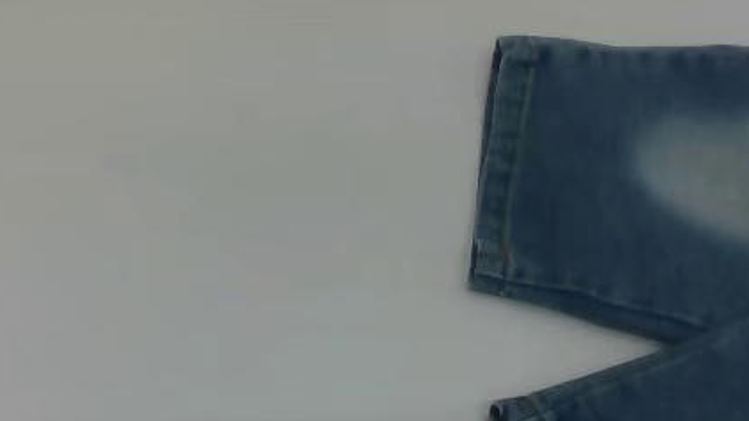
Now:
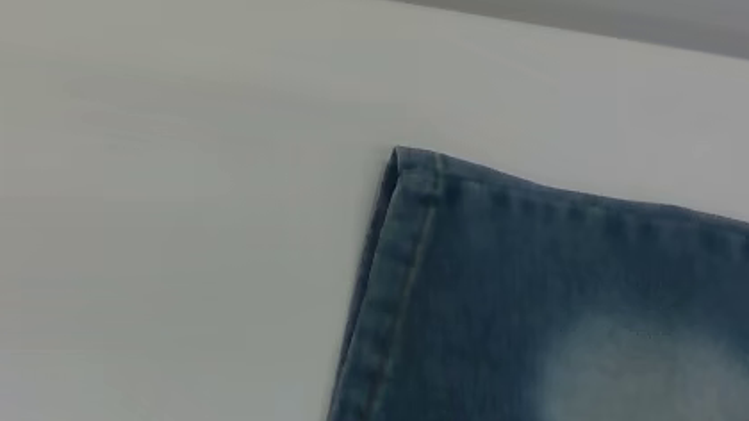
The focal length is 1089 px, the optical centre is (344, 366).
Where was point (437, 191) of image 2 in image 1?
[533, 57]
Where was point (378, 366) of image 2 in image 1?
[508, 170]
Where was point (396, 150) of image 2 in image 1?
[498, 39]
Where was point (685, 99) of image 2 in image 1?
out of view
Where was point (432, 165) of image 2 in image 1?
[527, 42]
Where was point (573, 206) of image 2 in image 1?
[641, 51]
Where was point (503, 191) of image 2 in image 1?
[584, 49]
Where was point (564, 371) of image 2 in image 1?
[654, 152]
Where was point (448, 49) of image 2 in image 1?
out of view
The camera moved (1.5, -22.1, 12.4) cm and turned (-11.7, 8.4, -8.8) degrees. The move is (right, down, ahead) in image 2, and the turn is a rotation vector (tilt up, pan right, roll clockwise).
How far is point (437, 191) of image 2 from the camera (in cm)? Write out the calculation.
Match in image 1: (533, 57)
Lens distortion: small
Without the rotation = (533, 57) rotated by (11.7, -8.4, 8.8) degrees = (446, -169)
Disparity in y = -169 - 191 = -360 px
Pixels from centre = -169 - 366 = -535 px
Depth = (focal length * move down - pixels from centre * move ahead) / disparity = (1089 * (-22.1) - (-535) * 12.4) / (-360) = (-24066.9 - (-6634)) / (-360) = -17432.9 / (-360) = 48.4 cm
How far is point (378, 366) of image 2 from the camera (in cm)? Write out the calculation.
Match in image 1: (508, 170)
Lens distortion: small
Without the rotation = (508, 170) rotated by (11.7, -8.4, 8.8) degrees = (399, -50)
Disparity in y = -50 - 366 = -416 px
Pixels from centre = -50 - 366 = -416 px
Depth = (focal length * move down - pixels from centre * move ahead) / disparity = (1089 * (-22.1) - (-416) * 12.4) / (-416) = (-24066.9 - (-5158.4)) / (-416) = -18908.5 / (-416) = 45.5 cm
